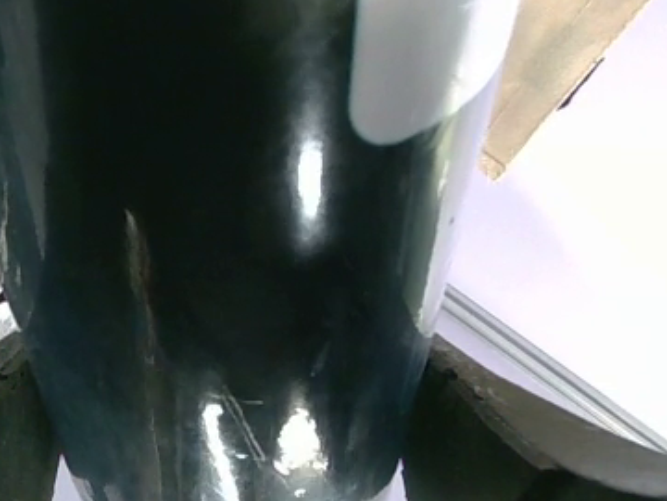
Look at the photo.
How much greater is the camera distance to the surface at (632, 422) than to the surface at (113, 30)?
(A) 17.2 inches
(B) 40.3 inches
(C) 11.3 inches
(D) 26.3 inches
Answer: B
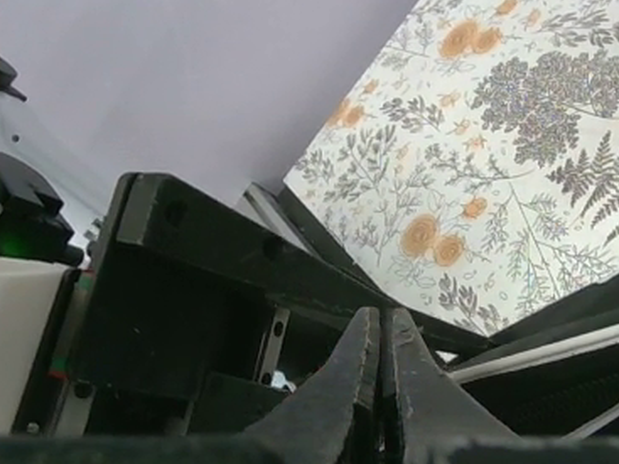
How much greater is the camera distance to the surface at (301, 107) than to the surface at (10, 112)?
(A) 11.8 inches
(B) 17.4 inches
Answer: A
